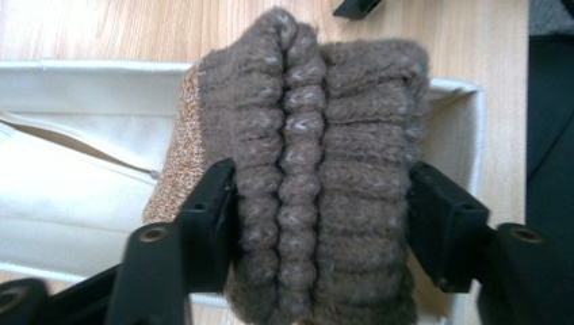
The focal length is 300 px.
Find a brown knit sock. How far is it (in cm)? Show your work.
Position in the image: (375, 80)
Edge pixels: (321, 180), (409, 184)
Size in pixels = √((409 - 321)² + (184 - 180)²) = 88 px
Physical size ≈ 2.4 cm
Distance from the camera = focal length × physical size / size in pixels = 300 × 2.4 / 88 = 8.2 cm
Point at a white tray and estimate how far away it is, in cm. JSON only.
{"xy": [75, 195], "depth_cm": 23.9}
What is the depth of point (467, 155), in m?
0.115
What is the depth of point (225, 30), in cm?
24.8
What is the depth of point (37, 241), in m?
0.200
